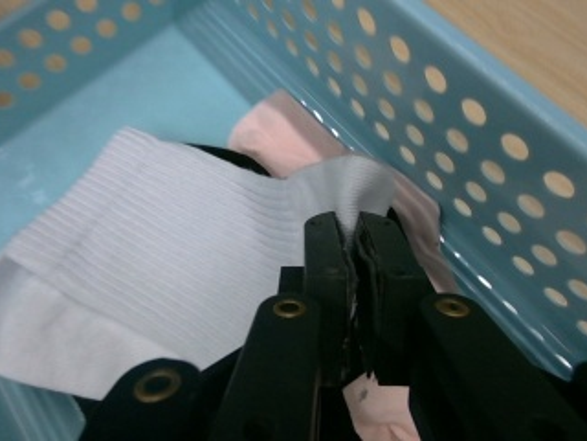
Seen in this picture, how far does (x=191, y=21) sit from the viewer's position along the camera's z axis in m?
0.218

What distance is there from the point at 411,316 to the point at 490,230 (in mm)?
88

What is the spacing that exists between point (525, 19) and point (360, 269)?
19.0cm

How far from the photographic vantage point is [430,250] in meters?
0.161

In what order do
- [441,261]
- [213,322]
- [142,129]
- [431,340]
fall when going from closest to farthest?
[431,340], [213,322], [441,261], [142,129]

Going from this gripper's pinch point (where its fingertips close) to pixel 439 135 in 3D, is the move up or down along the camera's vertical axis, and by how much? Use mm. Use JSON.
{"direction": "up", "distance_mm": 35}

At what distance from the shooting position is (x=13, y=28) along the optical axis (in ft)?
0.578

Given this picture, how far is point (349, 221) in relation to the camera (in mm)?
118

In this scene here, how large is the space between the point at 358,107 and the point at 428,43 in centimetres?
5.9

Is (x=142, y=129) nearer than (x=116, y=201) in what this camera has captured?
No

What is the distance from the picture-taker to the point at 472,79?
0.343ft

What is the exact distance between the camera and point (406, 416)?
0.142 meters

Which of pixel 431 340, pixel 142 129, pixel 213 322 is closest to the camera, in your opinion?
pixel 431 340

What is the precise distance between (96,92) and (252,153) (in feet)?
0.318

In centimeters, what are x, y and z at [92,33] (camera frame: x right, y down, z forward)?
(-9.8, -9.1, 19.8)

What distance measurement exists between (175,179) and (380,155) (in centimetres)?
8.9

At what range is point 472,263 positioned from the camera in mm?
162

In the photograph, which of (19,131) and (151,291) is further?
(19,131)

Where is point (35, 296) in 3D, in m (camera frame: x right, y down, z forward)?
(-0.094, 0.028, 0.149)

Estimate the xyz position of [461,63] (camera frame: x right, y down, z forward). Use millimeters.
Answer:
(45, -42, 104)

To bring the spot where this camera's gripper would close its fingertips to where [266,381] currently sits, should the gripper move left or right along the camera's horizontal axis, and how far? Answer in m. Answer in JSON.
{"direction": "left", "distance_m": 0.018}

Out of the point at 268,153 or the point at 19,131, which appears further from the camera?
the point at 19,131

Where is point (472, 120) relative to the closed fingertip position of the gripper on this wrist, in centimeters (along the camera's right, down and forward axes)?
(3.9, -3.6, 0.3)

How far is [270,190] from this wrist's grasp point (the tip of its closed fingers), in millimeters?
51

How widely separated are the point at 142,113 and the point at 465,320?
191 mm

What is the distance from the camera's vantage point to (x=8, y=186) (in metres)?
0.204

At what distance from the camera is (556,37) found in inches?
7.63
